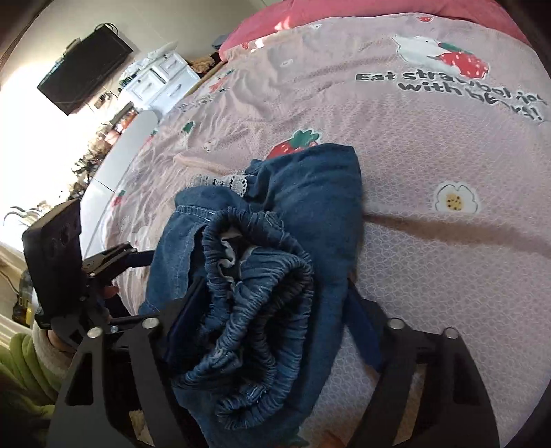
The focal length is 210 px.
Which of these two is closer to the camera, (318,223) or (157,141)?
(318,223)

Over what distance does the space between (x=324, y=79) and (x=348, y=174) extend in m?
0.213

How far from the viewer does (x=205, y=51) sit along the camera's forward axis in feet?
5.241

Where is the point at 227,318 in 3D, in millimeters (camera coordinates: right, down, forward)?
(-21, 42, 89)

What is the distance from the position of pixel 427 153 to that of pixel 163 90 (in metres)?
1.705

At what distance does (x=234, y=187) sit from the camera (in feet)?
0.535

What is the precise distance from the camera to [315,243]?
0.345 ft

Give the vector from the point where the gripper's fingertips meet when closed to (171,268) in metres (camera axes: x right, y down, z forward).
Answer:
(-0.074, -0.007, 0.006)

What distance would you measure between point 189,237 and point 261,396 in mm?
106

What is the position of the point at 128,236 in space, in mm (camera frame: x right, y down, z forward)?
(-275, 18, 330)

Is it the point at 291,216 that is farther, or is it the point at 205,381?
the point at 291,216

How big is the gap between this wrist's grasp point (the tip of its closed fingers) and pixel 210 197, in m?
0.078

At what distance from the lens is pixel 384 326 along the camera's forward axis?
0.222 feet

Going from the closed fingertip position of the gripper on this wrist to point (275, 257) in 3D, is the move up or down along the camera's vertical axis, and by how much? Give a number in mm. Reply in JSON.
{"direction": "up", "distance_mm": 23}

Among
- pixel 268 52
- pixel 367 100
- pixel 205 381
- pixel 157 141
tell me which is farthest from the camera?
pixel 157 141

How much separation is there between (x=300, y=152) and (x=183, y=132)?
36.8 cm

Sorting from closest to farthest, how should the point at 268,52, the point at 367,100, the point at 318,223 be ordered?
the point at 318,223 < the point at 367,100 < the point at 268,52

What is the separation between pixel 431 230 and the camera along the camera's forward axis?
9.7 cm

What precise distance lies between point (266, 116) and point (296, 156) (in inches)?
6.52

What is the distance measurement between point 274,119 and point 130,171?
48.9cm

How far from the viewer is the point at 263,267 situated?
3.59 inches

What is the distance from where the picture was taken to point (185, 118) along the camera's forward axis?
0.469 metres

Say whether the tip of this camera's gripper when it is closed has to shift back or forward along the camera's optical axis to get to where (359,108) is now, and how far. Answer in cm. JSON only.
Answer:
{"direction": "forward", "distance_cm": 4.5}

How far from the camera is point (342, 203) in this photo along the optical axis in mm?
108

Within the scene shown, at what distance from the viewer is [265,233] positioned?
0.329ft

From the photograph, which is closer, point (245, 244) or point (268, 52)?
point (245, 244)

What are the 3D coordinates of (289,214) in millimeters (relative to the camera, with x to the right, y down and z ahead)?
(9, -7, 116)
